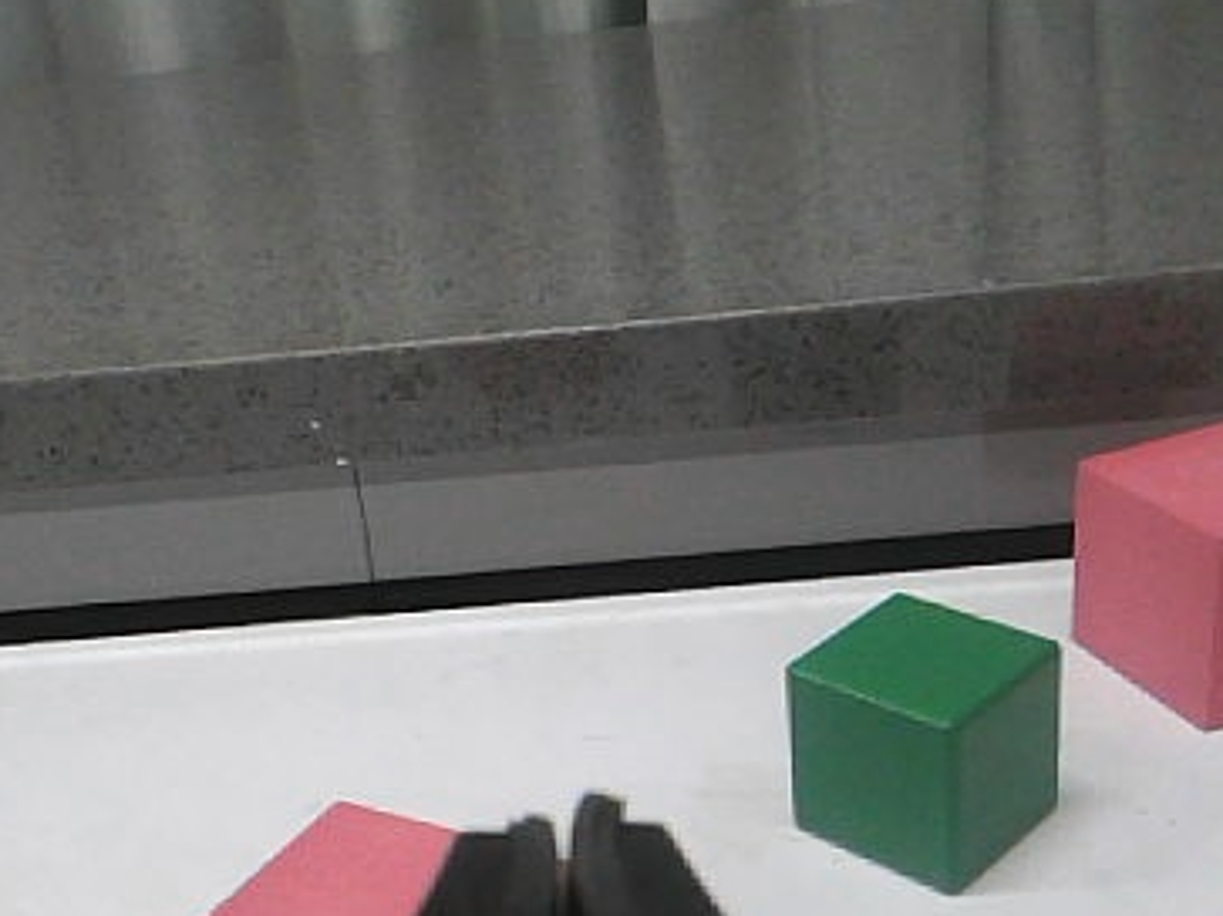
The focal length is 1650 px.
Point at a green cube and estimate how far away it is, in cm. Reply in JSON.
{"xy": [928, 702], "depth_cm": 39.0}
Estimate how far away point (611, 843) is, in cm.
11.6
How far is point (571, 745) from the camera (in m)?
0.481
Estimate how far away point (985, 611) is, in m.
0.525
